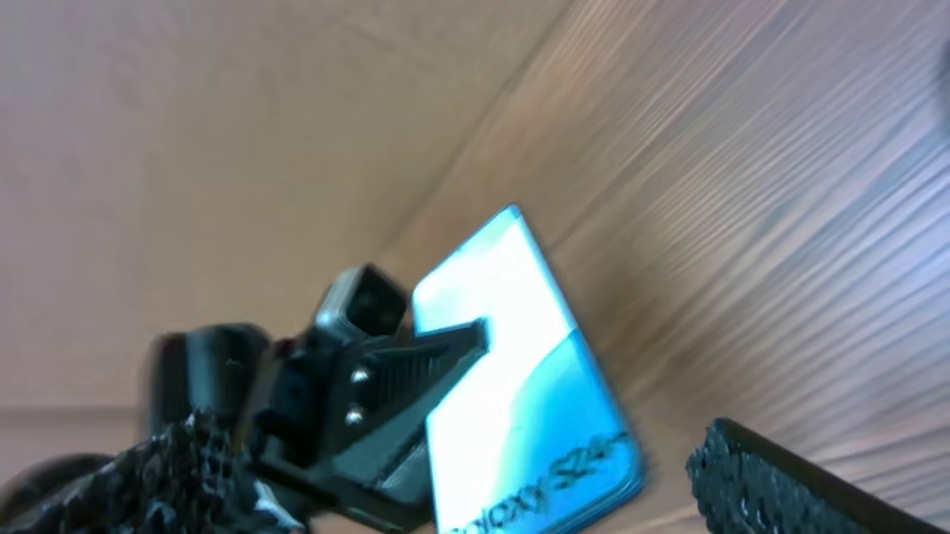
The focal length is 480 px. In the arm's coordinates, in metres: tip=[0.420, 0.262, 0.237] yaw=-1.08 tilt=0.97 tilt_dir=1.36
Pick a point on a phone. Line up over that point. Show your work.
Phone: at (536, 462)
Going straight down, the gripper lands at: (811, 372)
Gap right in the picture: about -0.027 m
Gap up in the picture: about -0.019 m
Picture right, in the arm's axes = (cos(yaw), sin(yaw)) = (cos(-1.08), sin(-1.08)) = (0.471, -0.882)
Picture up, in the arm's axes = (-sin(yaw), cos(yaw)) = (0.882, 0.471)
Move = gap right * picture right + gap up * picture up = -0.027 * (0.471, -0.882) + (-0.019) * (0.882, 0.471) = (-0.029, 0.015) m
New position = tip + move = (0.420, 0.262) + (-0.029, 0.015) = (0.391, 0.277) m
Length of the move = sqrt((-0.029)^2 + 0.015^2) = 0.033 m
Already lined up (within 0.02 m)? 0.033 >= 0.02, so no
